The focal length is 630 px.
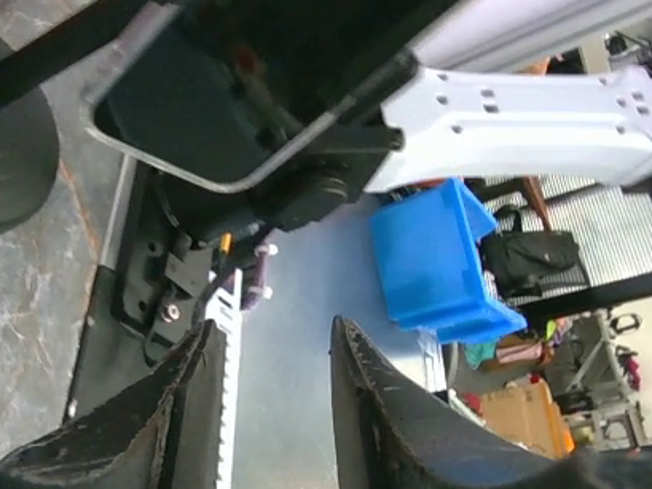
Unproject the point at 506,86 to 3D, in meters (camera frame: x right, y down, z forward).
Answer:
(0.103, -0.090, 0.367)

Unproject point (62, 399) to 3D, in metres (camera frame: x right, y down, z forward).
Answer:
(-0.124, 0.073, 0.284)

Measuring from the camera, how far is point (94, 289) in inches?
12.80

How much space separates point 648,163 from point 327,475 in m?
0.32

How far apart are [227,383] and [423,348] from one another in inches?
17.29

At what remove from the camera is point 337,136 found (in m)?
0.31

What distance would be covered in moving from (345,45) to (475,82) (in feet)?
0.58

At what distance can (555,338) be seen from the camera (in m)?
5.19

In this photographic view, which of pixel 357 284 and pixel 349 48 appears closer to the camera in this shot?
pixel 349 48

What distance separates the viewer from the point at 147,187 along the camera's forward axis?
14.77 inches

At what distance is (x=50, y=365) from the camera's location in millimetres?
283

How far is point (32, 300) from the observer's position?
0.939ft

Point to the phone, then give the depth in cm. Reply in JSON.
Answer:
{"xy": [289, 16], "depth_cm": 19.0}

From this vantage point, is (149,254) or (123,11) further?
(149,254)

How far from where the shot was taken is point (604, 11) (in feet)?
2.12

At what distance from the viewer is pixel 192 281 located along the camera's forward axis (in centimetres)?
38.3

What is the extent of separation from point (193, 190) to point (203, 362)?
26.4 centimetres
